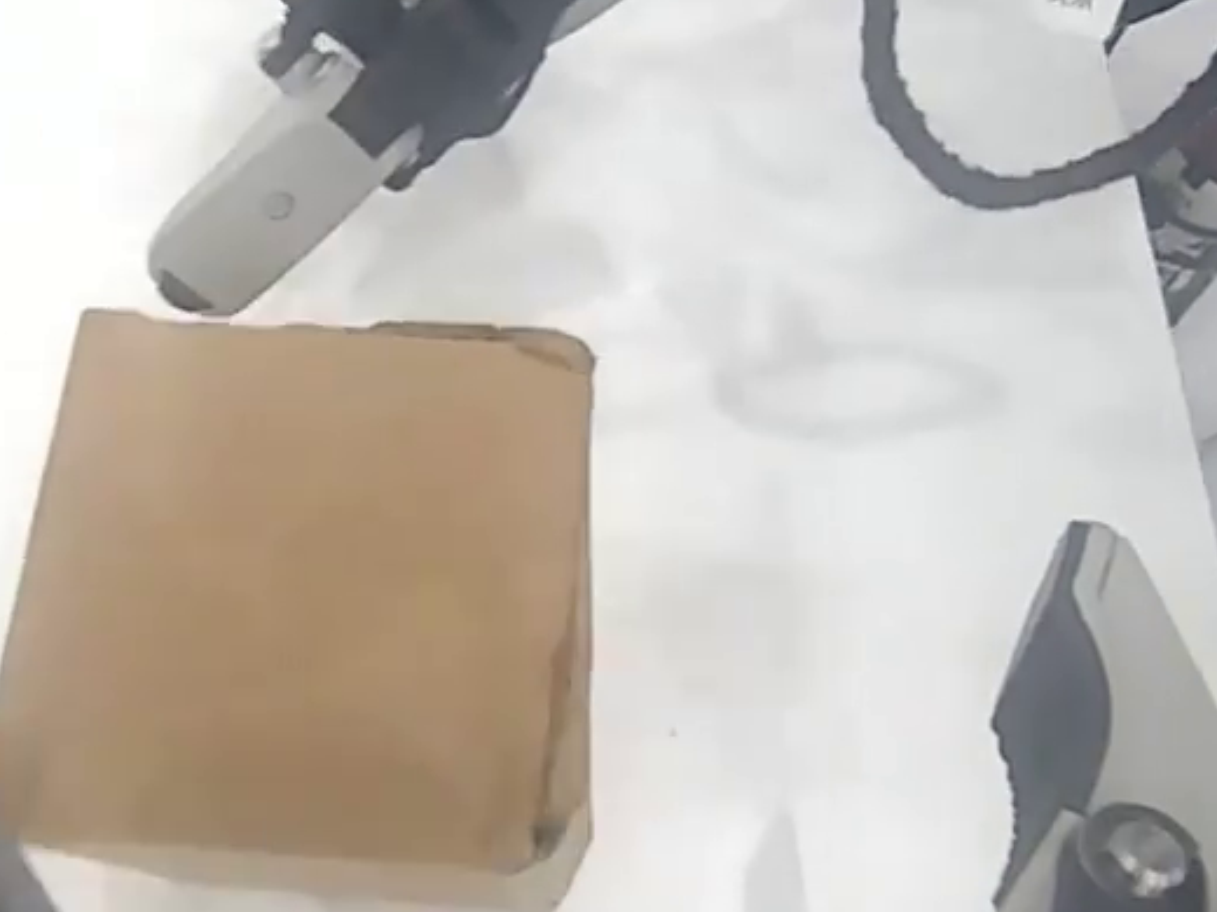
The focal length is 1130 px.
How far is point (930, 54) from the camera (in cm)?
30.7
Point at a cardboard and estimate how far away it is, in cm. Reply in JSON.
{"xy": [300, 609], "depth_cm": 15.7}
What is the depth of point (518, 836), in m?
0.144
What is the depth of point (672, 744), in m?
0.231
